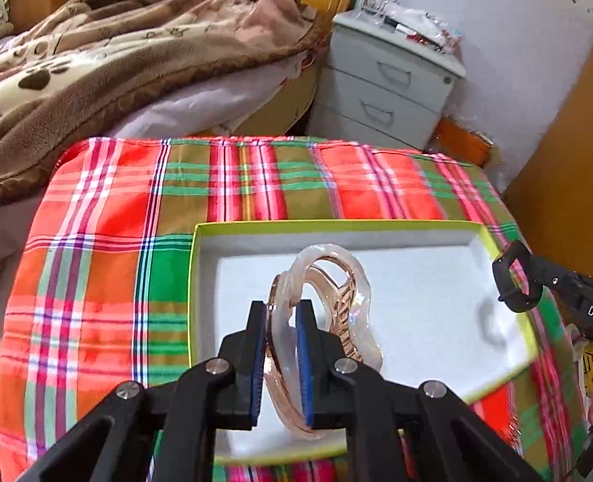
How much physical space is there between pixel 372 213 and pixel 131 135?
12.90 inches

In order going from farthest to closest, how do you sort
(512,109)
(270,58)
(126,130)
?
1. (512,109)
2. (270,58)
3. (126,130)

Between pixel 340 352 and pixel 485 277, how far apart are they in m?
0.253

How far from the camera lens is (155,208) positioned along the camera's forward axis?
22.4 centimetres

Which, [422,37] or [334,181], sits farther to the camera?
[422,37]

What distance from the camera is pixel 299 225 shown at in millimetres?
215

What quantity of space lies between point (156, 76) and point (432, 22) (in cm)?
93.8

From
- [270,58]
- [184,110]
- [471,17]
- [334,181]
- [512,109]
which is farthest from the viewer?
[512,109]

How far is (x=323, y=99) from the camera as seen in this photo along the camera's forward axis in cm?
84.0

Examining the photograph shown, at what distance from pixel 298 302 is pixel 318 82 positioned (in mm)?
857

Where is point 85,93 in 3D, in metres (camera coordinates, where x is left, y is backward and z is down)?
(0.291, -0.287, -0.204)

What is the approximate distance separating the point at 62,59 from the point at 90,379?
0.732 meters

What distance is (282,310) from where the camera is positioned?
10.9 cm

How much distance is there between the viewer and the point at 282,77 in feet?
1.944

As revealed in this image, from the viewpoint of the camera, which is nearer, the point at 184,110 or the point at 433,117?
the point at 184,110

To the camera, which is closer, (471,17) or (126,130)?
(126,130)

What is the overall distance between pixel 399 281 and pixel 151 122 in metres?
0.377

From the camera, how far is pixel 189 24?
0.657m

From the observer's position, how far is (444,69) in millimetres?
639

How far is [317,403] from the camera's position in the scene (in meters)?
0.066

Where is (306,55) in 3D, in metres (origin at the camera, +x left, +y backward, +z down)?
(-0.037, -0.749, -0.554)

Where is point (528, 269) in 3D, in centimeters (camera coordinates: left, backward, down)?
(-20.0, -19.1, 2.5)

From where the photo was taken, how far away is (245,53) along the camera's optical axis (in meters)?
0.472
